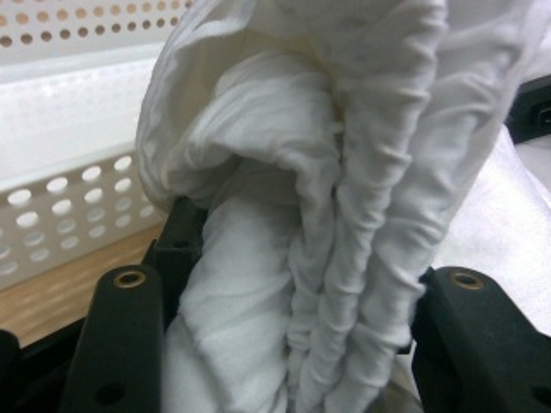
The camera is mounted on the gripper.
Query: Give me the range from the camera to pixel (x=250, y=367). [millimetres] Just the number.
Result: 72
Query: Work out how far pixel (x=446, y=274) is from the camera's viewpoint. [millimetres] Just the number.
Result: 75
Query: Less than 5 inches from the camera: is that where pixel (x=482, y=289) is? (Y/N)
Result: Y.
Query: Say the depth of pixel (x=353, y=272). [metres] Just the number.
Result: 0.067
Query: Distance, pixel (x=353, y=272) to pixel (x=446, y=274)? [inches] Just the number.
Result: 0.8
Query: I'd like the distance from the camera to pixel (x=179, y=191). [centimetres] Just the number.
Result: 9.4
